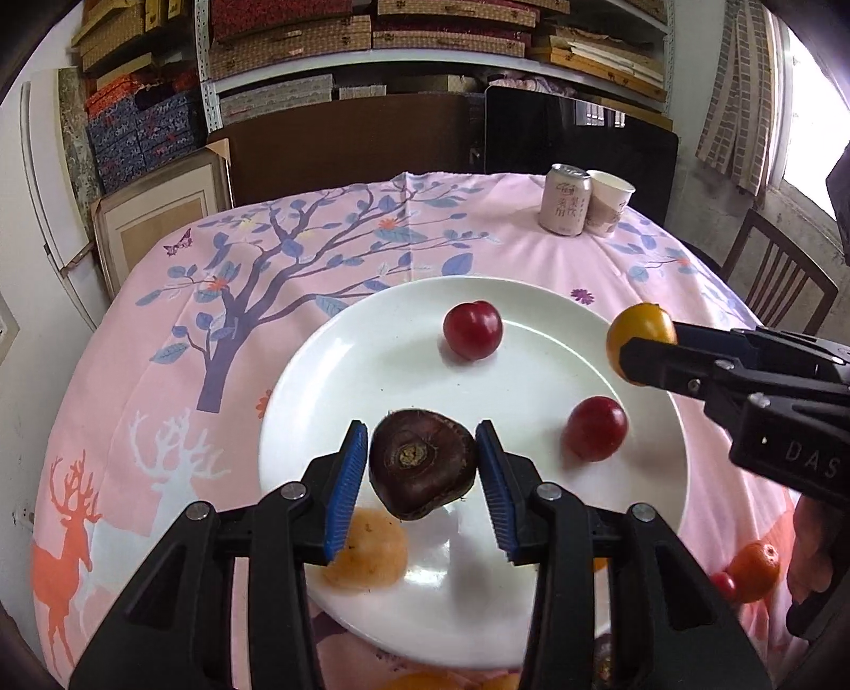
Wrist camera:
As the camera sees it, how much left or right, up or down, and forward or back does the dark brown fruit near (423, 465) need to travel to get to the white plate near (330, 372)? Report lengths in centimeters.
left 5.9, then up 2.5, then forward 9.8
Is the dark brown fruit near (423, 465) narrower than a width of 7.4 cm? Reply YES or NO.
YES
